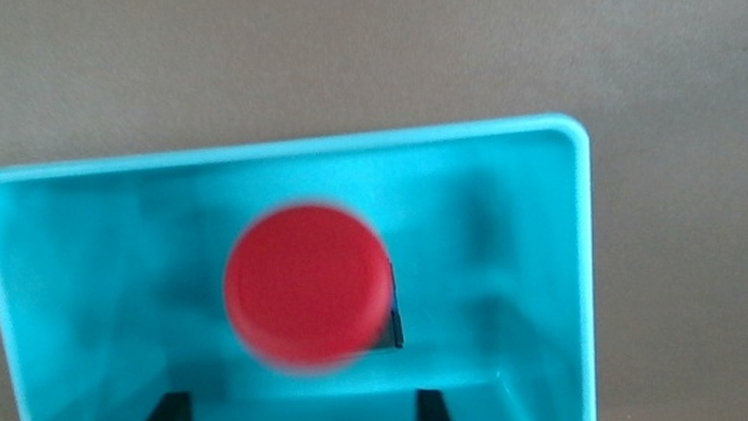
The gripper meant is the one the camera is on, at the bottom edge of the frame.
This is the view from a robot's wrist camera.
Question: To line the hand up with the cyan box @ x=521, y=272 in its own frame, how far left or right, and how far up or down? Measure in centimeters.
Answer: 6.8 cm right, then 4.0 cm up.

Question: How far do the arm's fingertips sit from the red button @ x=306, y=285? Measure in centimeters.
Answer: ~8.0 cm.

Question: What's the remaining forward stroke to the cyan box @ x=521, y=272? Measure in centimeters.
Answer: ~1.4 cm.

